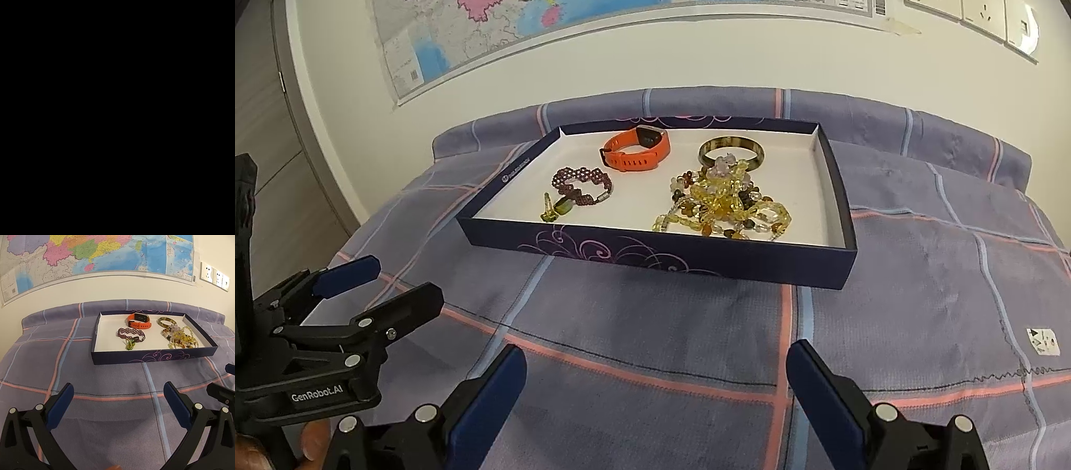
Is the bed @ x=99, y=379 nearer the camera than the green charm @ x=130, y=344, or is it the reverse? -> The bed
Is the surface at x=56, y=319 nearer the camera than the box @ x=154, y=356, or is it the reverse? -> The box @ x=154, y=356
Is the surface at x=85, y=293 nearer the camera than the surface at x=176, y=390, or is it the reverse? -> The surface at x=176, y=390
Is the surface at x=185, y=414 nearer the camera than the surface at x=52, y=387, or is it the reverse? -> The surface at x=185, y=414
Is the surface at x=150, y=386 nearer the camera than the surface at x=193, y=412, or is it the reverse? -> The surface at x=193, y=412
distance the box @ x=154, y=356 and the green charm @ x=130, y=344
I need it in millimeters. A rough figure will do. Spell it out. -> Sixty-one millimetres
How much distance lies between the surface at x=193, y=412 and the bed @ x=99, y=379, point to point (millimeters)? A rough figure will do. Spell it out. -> One hundred forty-eight millimetres
